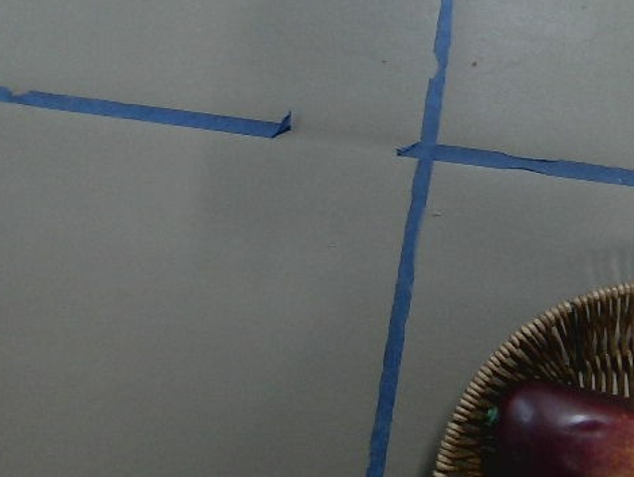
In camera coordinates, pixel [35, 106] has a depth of 40.8 centimetres.
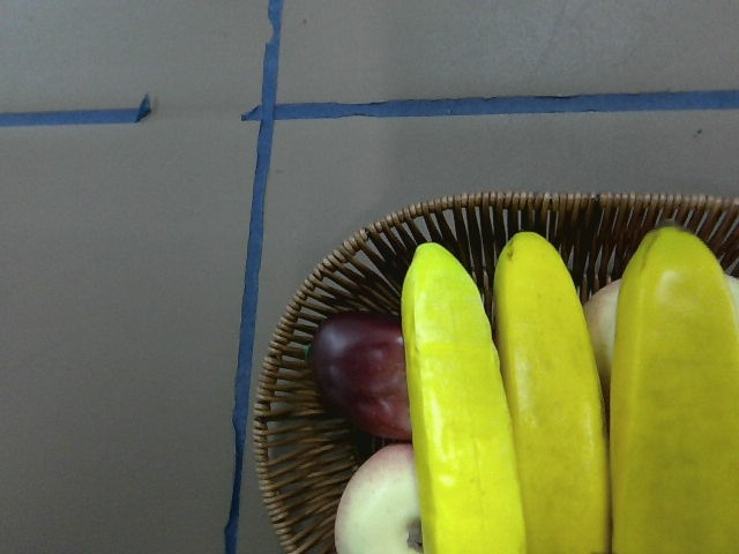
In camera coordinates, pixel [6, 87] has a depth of 38.5 centimetres.
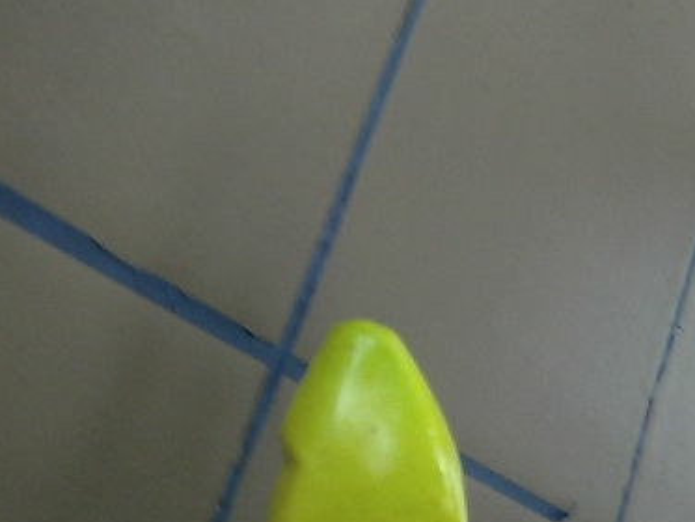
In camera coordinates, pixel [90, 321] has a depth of 31.7 centimetres.
